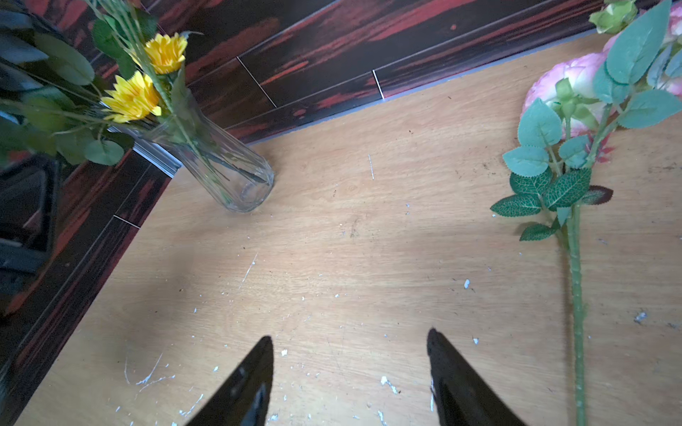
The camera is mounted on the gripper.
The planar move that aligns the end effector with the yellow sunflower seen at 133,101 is 258 mm to the left and 70 mm up.
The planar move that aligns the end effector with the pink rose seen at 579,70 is 222 mm to the right and 99 mm up.
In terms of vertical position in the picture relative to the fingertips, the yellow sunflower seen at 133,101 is further up.
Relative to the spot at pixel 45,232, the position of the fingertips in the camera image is lower.
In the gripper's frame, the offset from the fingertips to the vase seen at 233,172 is 186 mm to the left, 33 mm down and 309 mm forward.
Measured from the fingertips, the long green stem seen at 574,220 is 231 mm away.
